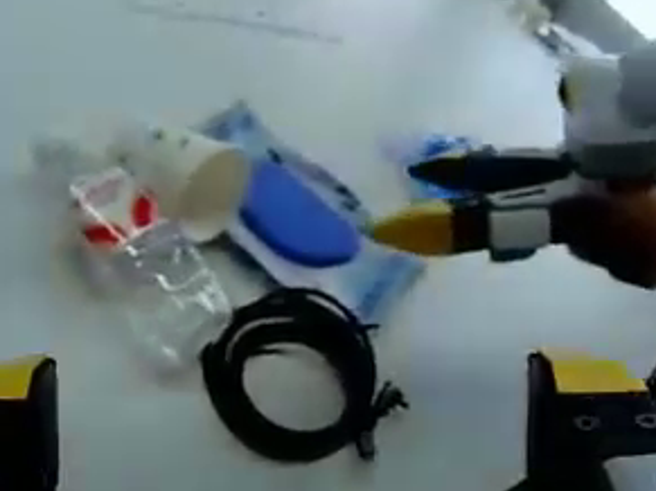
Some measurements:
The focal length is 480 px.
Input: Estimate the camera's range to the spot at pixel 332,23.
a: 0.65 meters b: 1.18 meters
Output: a
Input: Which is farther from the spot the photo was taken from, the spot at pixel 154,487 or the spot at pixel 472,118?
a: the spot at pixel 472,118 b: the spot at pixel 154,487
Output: a
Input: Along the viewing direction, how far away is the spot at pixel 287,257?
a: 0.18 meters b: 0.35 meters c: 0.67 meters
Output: b
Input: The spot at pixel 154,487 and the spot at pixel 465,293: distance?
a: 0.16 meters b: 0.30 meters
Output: b
